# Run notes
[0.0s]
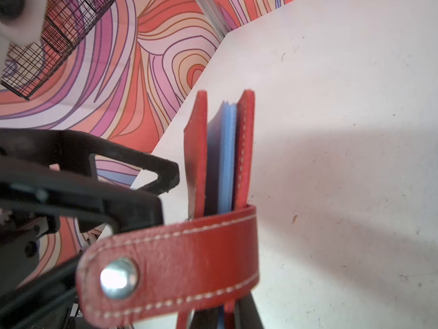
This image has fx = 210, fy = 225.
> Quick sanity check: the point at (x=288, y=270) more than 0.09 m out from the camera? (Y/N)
Y
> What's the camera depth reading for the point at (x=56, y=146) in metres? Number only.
0.133
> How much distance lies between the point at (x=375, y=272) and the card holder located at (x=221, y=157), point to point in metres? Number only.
0.175
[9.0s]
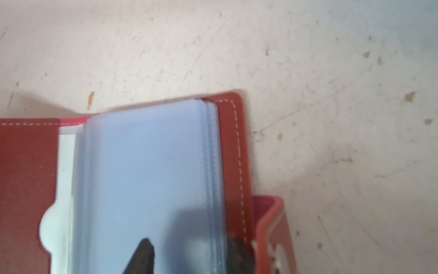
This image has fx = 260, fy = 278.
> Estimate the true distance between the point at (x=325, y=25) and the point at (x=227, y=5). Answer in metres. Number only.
0.045
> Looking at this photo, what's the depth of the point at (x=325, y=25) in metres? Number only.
0.111
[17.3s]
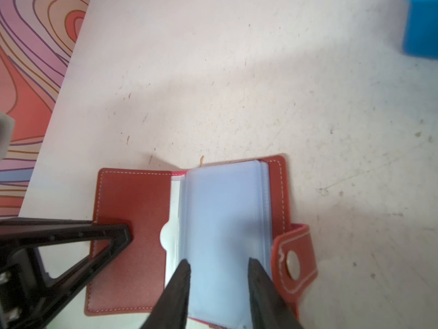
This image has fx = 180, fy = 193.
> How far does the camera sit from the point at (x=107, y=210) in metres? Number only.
0.148
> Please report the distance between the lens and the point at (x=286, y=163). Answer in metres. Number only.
0.124
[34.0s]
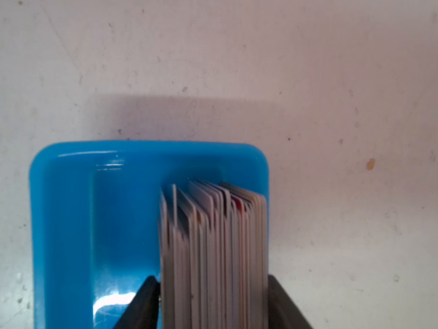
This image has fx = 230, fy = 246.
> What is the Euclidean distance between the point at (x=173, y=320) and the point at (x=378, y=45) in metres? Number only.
0.193
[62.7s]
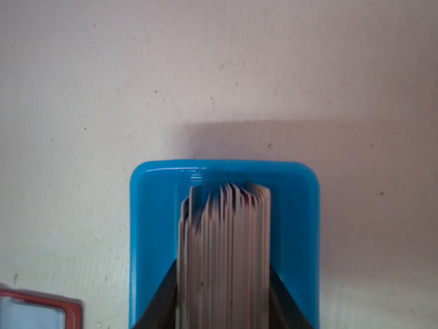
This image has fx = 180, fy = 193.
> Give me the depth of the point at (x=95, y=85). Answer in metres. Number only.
0.153
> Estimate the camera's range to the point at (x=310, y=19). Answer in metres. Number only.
0.121
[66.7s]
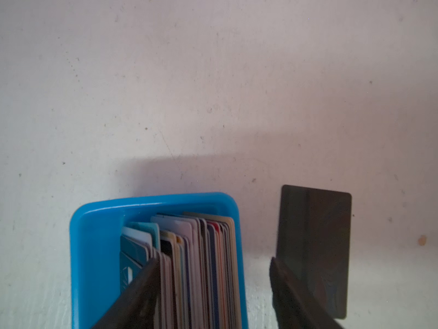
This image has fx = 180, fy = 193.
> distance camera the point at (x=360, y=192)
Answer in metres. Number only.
0.146
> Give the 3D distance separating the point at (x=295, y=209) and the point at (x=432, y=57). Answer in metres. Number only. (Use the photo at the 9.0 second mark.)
0.071
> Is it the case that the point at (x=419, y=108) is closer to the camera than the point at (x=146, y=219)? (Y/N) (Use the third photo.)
Y
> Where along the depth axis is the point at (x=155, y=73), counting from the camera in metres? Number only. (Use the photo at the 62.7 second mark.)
0.143
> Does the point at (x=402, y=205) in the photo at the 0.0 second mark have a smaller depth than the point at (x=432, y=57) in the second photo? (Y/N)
N
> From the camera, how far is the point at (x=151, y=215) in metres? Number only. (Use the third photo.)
0.155
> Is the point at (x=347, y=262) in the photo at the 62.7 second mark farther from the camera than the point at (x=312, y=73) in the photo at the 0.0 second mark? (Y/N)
N
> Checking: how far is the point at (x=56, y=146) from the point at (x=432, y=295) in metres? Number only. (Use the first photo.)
0.267
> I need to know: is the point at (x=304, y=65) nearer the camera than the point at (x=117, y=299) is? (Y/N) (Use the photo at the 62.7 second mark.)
Y
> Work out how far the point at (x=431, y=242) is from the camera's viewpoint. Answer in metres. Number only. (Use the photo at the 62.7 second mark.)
0.106
